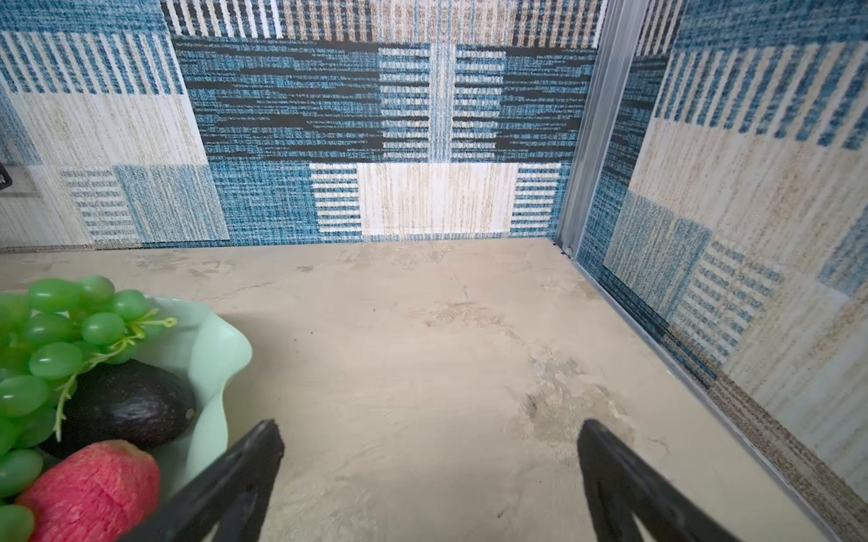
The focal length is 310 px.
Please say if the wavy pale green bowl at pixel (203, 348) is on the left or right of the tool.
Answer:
left
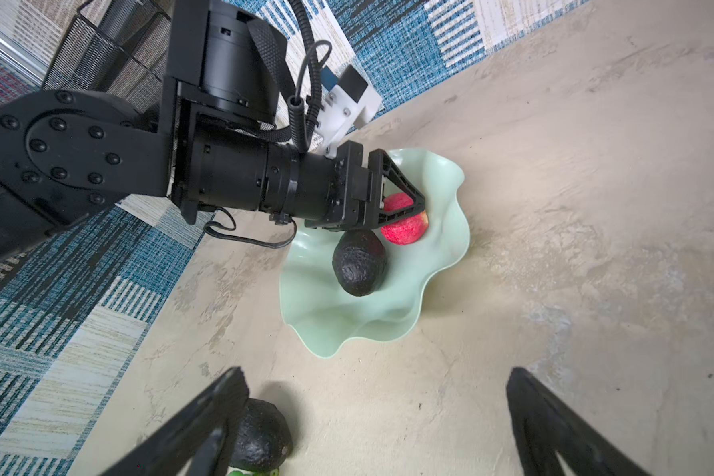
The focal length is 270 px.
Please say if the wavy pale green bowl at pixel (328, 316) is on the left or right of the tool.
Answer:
left
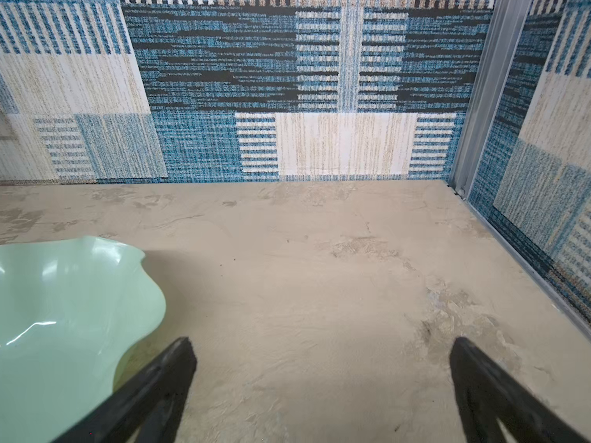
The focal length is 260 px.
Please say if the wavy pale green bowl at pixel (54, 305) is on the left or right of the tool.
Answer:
left
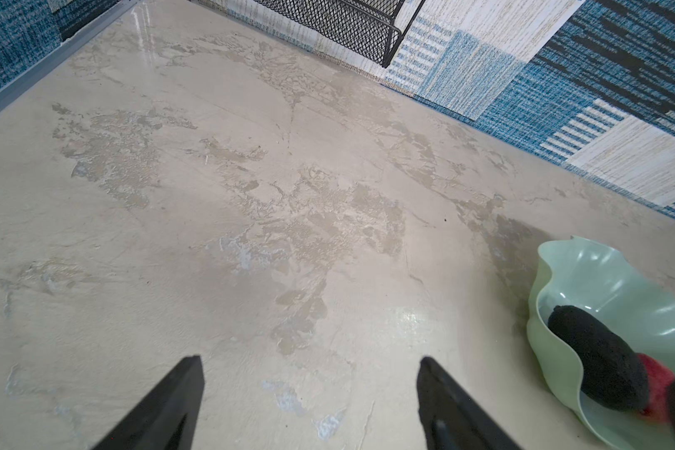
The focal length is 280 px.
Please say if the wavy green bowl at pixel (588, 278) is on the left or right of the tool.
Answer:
right
